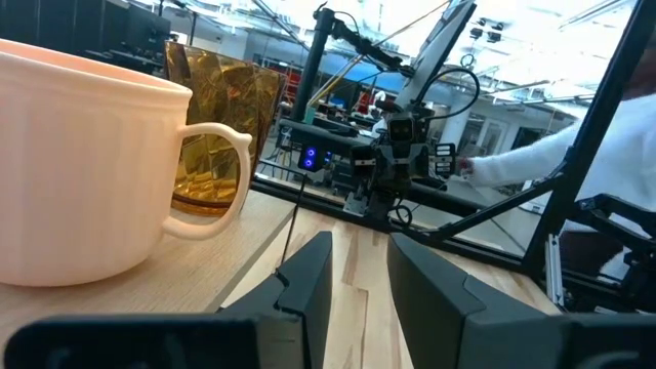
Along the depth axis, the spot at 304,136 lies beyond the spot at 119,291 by 1009 mm.
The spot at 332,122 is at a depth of 1229 mm.
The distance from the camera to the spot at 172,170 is 160 mm.
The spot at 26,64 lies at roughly 104 mm from the camera.
